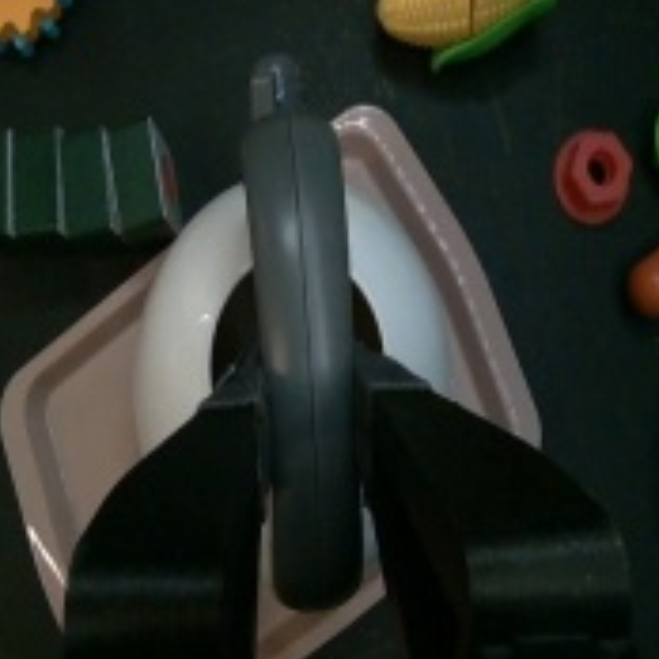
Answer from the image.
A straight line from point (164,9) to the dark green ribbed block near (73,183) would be 0.096 meters long.
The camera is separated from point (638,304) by 0.283 meters.
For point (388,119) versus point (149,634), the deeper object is point (388,119).
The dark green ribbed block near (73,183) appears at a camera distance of 0.258 meters.
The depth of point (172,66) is 0.302 meters.
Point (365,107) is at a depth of 0.291 meters.
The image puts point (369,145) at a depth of 0.289 meters.
